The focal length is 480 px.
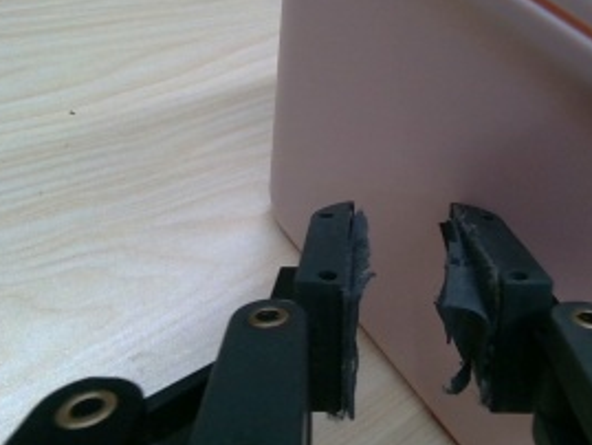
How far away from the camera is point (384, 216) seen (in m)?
0.13

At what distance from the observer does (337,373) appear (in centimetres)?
7.7

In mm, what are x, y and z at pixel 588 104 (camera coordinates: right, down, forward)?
(46, -19, 69)

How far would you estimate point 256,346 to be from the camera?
0.07 m

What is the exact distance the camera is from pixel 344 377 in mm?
78

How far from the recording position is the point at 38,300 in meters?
0.17

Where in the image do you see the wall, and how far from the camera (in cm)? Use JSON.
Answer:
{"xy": [577, 122], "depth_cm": 7.2}

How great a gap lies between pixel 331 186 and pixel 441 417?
0.08 m

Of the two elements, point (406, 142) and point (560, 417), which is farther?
point (406, 142)

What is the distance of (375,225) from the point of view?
0.14 meters

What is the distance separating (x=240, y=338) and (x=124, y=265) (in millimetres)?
124

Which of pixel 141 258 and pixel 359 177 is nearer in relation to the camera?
pixel 359 177

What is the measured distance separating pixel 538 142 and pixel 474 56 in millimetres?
19

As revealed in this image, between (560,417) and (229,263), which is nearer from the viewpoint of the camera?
(560,417)

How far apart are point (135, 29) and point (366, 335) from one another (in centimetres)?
21.1

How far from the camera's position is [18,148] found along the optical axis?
212mm

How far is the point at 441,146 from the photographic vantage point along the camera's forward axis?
3.81 inches

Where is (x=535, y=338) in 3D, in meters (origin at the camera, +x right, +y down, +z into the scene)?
(0.038, 0.018, 0.071)
